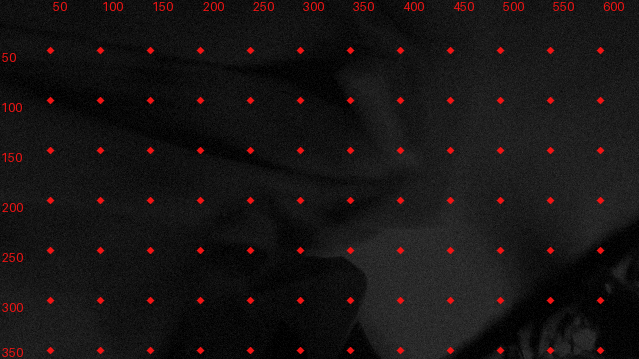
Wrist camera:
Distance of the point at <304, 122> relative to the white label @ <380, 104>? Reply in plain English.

The estimated distance from the point at <304, 122> to the white label @ <380, 104> is 38 mm.

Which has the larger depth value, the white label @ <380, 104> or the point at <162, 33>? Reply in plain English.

Out of the white label @ <380, 104> and the point at <162, 33>, the one further from the camera is the white label @ <380, 104>.

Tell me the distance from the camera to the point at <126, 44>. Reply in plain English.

As far as I can tell, the point at <126, 44> is 120 mm from the camera.

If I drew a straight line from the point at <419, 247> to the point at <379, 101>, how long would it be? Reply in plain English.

From the point at <419, 247> to the point at <379, 101> it is 135 mm.

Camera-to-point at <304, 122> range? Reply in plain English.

The range from the camera to the point at <304, 122> is 159 mm.

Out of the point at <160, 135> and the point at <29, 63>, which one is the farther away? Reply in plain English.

Checking the point at <160, 135> against the point at <29, 63>, the farther from the camera turns out to be the point at <160, 135>.

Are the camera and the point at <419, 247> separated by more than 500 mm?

no

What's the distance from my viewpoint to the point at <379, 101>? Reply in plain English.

The camera sees the point at <379, 101> at a depth of 164 mm.

